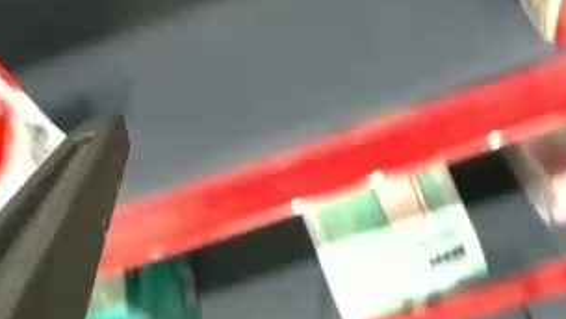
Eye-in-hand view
1. Which one is less deep in the scene, the spot at (195, 260) or the spot at (429, 232)?
The spot at (429, 232) is closest.
2. Is the distance from the camera to the spot at (553, 290) greater than the distance to the spot at (179, 217)? Return a boolean.
True
3. What's the range from the camera to the spot at (62, 34)? I need it in mm.
Maybe 463mm.
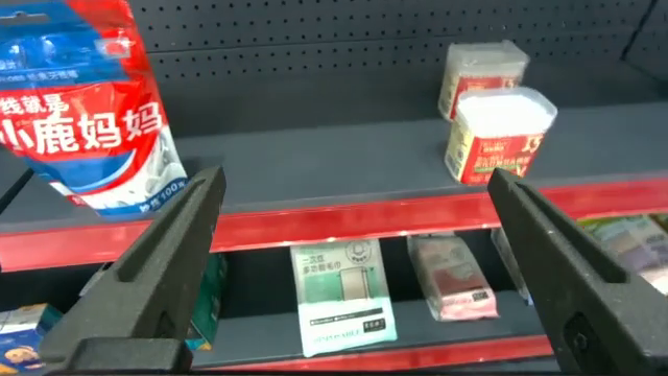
4. Which one is less deep in the scene, the spot at (95, 38) or the spot at (647, 164)?
The spot at (95, 38) is closest.
5. Is the distance from the camera to the spot at (174, 42) greater than the distance to the spot at (236, 213)? Return a boolean.
True
6. What's the range from the camera to the spot at (326, 175)? I need it in mm.
Maybe 380mm.
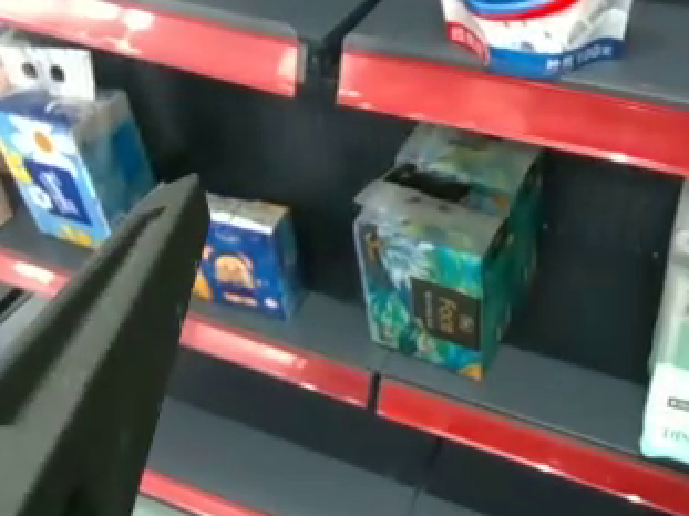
7. Which one is less deep in the scene, the spot at (422, 145) or the spot at (340, 251)?
The spot at (422, 145) is closest.
8. Is the distance from the camera to the spot at (683, 36) greater than the distance to the spot at (357, 432)? Return a boolean.
False
9. What's the range from the camera to the spot at (326, 362)? I need it in mm.
Maybe 789mm.
